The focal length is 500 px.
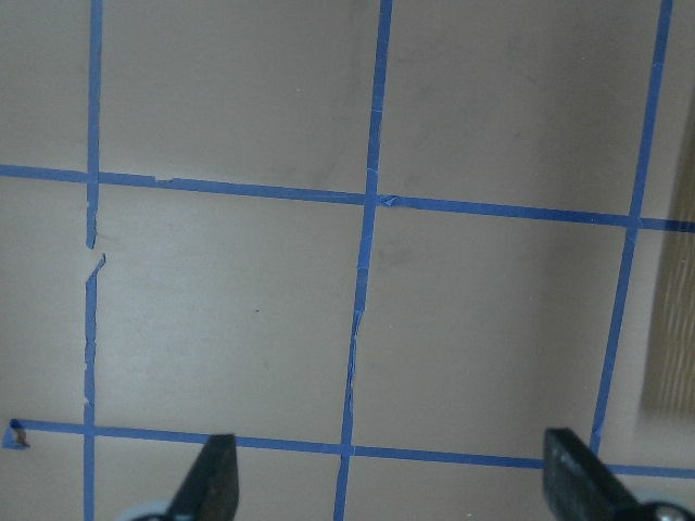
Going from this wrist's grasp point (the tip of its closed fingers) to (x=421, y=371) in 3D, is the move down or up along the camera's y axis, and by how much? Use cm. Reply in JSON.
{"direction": "down", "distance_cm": 4.4}

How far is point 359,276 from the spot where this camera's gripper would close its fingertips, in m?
0.299

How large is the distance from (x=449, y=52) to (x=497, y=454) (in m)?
0.371

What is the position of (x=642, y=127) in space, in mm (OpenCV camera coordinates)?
(255, -117, 437)

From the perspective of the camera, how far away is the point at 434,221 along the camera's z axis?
0.449m

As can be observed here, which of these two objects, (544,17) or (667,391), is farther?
(667,391)

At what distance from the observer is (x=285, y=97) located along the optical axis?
432mm

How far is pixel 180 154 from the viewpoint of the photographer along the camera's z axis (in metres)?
0.439

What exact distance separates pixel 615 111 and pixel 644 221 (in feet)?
0.334

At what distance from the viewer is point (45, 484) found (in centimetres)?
48.3

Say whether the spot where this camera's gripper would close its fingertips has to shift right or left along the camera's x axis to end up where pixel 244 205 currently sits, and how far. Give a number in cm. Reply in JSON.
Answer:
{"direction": "left", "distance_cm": 10.4}

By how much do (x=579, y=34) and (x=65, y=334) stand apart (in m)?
0.524

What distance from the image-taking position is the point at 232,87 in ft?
1.412

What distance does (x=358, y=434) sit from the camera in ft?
1.573

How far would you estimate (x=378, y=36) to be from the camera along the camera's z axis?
0.424m

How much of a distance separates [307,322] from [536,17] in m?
0.329

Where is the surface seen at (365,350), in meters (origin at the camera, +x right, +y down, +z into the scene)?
(0.015, 0.081, 0.467)

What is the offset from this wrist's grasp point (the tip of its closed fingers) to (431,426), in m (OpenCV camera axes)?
(0.066, 0.098, 0.318)

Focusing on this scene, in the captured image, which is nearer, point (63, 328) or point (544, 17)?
point (544, 17)

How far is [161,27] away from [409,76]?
21.4cm

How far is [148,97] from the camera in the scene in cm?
43.2

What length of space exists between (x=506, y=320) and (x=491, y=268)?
51mm

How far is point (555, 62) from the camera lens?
0.428m

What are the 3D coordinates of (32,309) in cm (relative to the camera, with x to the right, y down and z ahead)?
(-28.8, 4.3, 45.7)
